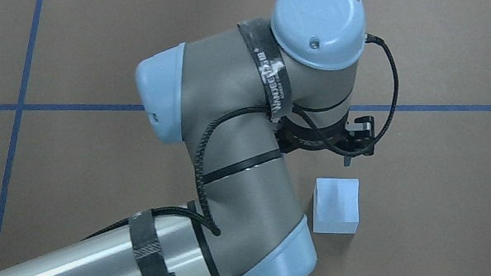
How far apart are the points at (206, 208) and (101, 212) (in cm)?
41.4
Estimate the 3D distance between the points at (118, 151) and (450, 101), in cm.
51.6
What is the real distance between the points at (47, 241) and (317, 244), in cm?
38.4
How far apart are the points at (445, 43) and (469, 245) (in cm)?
33.6
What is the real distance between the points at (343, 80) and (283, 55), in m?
0.07
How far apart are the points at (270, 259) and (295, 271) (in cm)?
2.3
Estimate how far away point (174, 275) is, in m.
0.46
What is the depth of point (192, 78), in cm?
46.2
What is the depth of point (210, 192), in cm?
47.8
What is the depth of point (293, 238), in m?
0.48
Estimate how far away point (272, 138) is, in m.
0.49
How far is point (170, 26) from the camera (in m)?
0.94
